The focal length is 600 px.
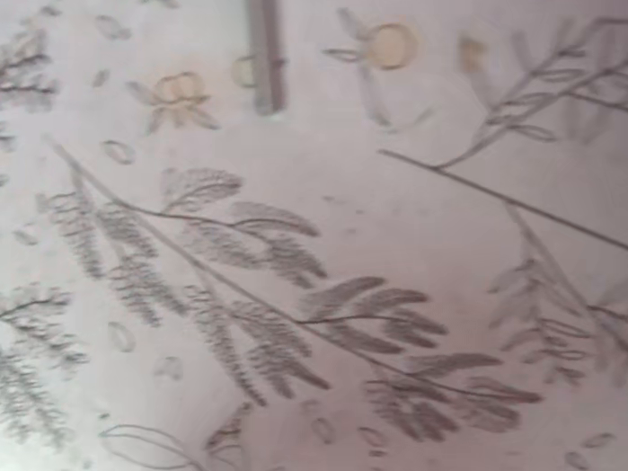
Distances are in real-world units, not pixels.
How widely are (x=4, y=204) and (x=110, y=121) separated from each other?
0.029 m

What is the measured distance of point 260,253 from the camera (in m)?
0.131

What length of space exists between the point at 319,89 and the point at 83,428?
0.279 ft

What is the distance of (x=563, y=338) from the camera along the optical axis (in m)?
0.137

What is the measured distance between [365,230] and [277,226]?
0.018 metres

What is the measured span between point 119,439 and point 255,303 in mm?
42

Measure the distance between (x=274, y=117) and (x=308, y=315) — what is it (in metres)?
0.039

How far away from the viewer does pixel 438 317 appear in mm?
134

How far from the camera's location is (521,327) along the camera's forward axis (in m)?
0.136

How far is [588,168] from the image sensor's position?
138 mm

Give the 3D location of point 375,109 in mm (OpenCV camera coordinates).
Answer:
(10, -23, 134)

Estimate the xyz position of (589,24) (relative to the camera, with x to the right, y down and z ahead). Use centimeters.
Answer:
(5.0, -3.6, 13.9)

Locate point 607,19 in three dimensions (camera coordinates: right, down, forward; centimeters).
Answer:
(5.3, -3.6, 13.9)

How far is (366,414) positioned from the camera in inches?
5.21

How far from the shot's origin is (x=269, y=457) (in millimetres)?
130

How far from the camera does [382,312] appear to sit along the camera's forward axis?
0.133m

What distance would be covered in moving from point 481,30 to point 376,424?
0.076 meters

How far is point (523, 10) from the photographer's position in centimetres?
13.7
